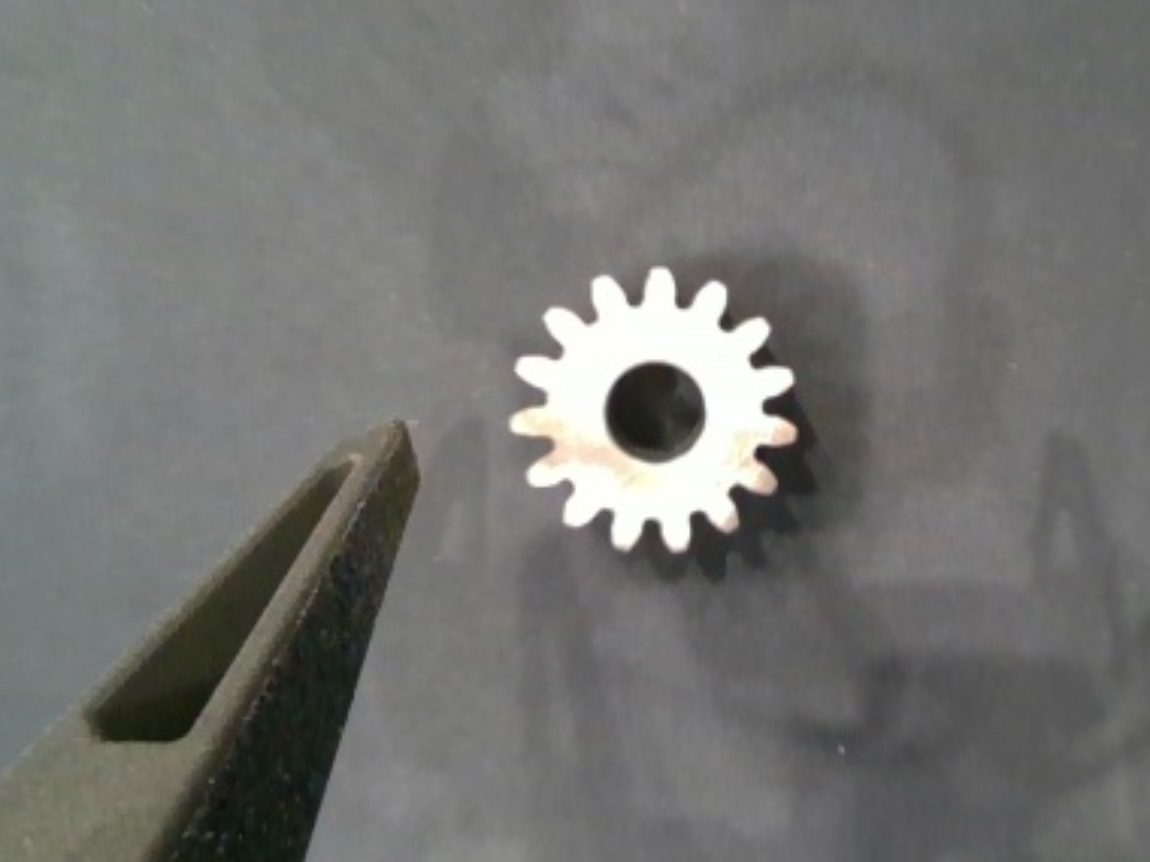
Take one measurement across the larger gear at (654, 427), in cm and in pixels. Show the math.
True span ≈ 3.7 cm
Endpoints: (650, 517), (663, 269)
Apparent span = √((663 - 650)² + (517 - 269)²) = 248 px
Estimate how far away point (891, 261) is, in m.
0.170
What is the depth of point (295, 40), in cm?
16.0
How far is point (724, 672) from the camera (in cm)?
18.1
